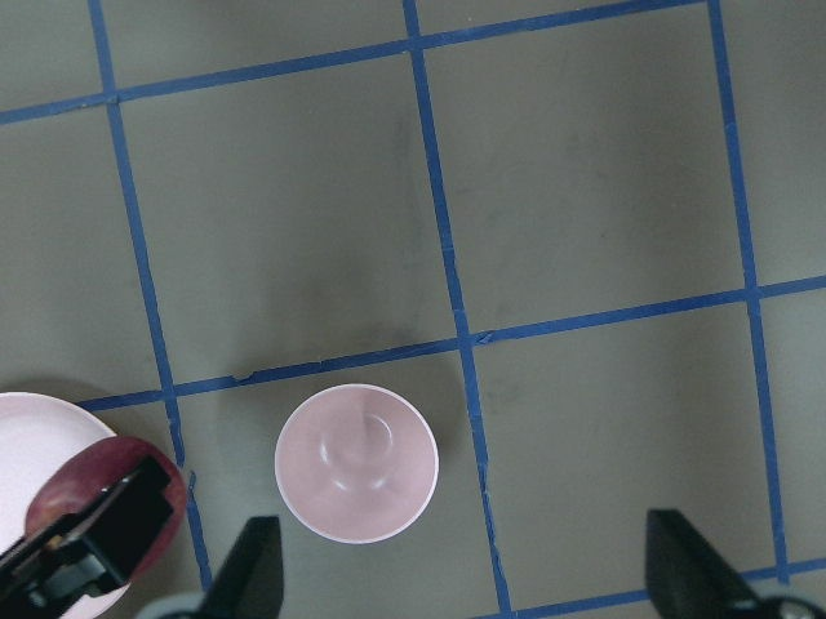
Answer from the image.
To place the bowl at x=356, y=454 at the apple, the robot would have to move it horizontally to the left in the image.
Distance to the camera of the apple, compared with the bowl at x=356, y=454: closer.
